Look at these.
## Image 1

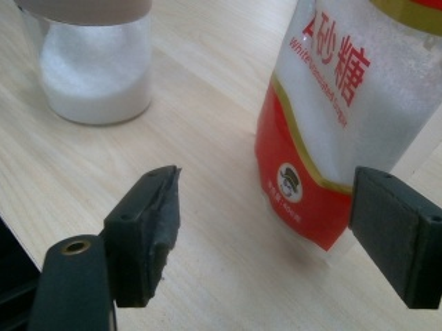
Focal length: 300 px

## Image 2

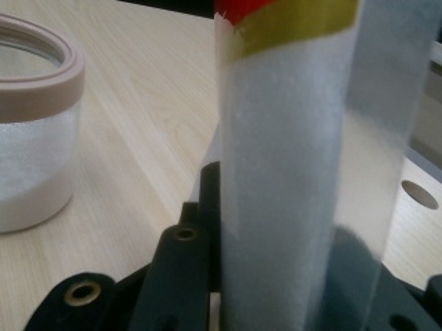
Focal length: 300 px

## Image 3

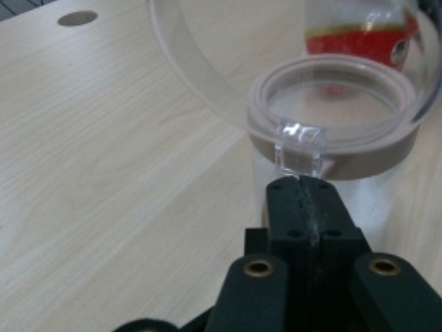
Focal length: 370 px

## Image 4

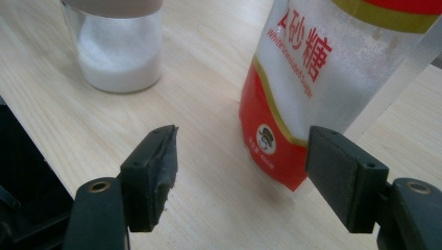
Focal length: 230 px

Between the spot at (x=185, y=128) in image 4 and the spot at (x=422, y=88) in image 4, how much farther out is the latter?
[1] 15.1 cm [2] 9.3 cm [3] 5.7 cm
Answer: [1] 15.1 cm
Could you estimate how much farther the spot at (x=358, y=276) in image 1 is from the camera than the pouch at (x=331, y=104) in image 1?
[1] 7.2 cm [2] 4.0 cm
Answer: [2] 4.0 cm
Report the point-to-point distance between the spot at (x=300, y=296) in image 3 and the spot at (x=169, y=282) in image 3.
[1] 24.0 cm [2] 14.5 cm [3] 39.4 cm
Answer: [2] 14.5 cm
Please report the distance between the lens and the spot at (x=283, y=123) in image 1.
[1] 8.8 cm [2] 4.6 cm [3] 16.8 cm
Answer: [3] 16.8 cm
